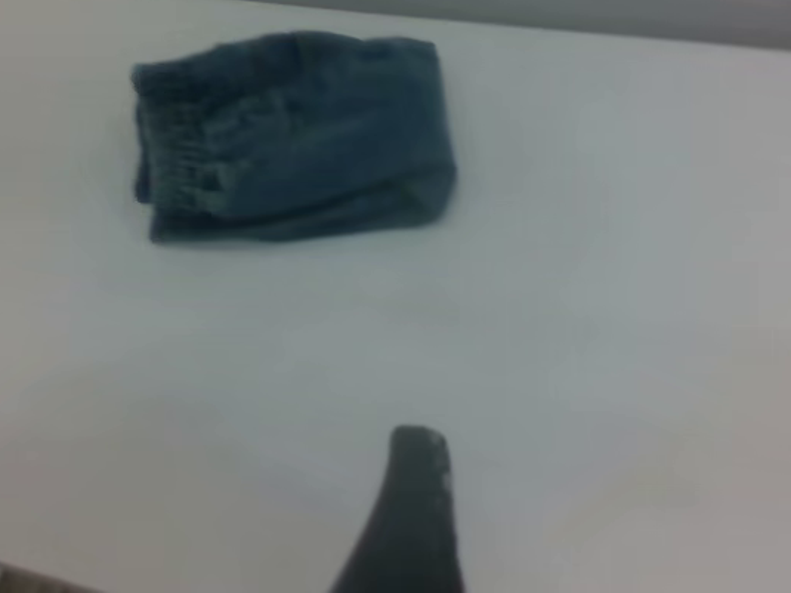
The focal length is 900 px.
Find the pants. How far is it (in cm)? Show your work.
Pixel: (296, 133)
Edges: (139, 153), (446, 118)
Apparent size = √((446 − 139)² + (153 − 118)²) = 309 px
Actual size ≈ 25.9 cm
Distance from the camera = focal length × actual size / apparent size = 900 × 25.9 / 309 = 75.4 cm
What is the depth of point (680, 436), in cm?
57.4
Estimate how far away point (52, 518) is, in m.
0.598
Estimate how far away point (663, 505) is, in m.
0.550
